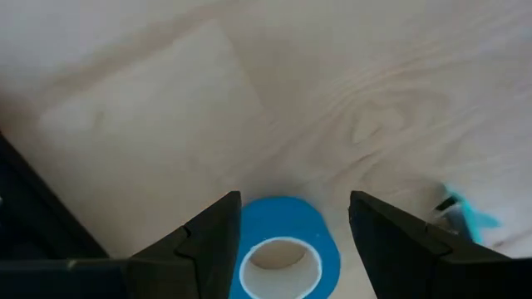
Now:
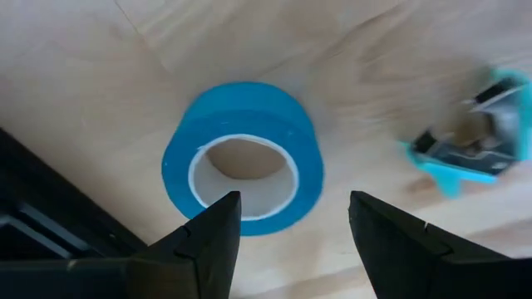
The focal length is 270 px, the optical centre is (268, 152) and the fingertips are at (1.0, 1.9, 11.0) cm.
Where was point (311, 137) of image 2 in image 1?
[326, 232]
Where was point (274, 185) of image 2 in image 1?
[301, 271]
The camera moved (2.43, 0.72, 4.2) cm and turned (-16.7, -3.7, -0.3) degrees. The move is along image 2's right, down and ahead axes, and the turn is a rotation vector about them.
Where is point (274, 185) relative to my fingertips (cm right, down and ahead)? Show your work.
In image 1: (301, 271)
Lens distortion: small
Without the rotation = (301, 271) rotated by (16.7, 3.7, 0.3) degrees = (315, 186)
Shift in x = 315 − 274 = 41 px
Pixels from centre = 315 − 268 = 47 px
Depth = (focal length × move right − pixels from centre × move ahead) ÷ shift = (270 × 2.43 − 47 × 4.2) ÷ 41 = (656.1 − 197.4) ÷ 41 = 458.7 ÷ 41 = 11.2 cm
Right of the camera = (x − centre x) × depth ÷ focal length = (274 − 268) × 11.2 ÷ 270 = 0.2 cm
Down from the camera = (y − centre y) × depth ÷ focal length = (185 − 152) × 11.2 ÷ 270 = 1.4 cm
From the fingertips = (right, down, depth) − fingertips = (0.2, 1.4, 11.2) − (1.0, 1.9, 11.0) = (-0.8, -0.5, 0.2) cm
Between the fingers? yes
